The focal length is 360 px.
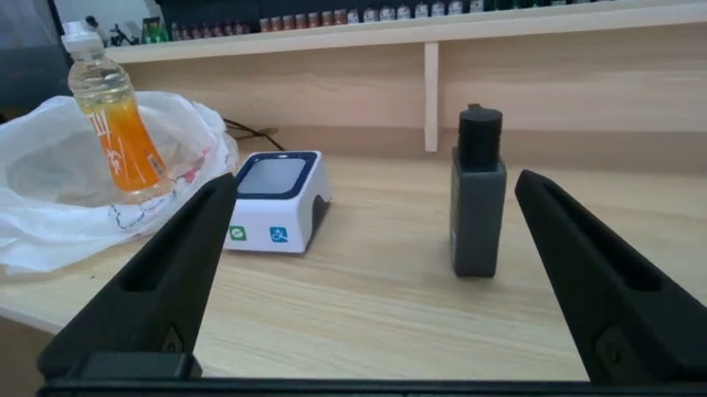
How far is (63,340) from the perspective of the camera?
0.065 m

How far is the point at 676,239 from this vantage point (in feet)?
1.053

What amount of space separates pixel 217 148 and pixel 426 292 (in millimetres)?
360

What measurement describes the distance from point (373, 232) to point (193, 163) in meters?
0.346

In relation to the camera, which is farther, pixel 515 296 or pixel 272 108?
pixel 272 108

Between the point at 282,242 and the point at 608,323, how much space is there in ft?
1.003

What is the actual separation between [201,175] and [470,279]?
349 mm

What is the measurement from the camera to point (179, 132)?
1.842 feet

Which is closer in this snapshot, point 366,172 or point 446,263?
point 446,263

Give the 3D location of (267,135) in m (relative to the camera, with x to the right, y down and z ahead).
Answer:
(-0.163, -0.123, 0.689)

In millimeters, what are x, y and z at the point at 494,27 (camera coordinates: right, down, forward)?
(165, -202, 420)

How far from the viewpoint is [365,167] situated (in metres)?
0.519

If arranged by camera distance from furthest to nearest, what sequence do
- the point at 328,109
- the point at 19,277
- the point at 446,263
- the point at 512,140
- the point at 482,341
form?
the point at 328,109 > the point at 512,140 > the point at 19,277 > the point at 446,263 > the point at 482,341

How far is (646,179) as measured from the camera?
404 millimetres

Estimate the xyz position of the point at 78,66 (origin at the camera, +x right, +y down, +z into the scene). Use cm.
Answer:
(-33.0, -16.0, 42.9)

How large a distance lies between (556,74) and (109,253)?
611mm

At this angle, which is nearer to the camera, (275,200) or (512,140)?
(275,200)

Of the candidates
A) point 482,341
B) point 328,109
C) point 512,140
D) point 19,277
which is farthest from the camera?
point 328,109

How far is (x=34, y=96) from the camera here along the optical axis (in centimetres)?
70.2

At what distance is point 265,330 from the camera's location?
0.293m

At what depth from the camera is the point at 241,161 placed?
23.49 inches

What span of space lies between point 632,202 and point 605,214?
3.8 cm

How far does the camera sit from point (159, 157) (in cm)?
52.5
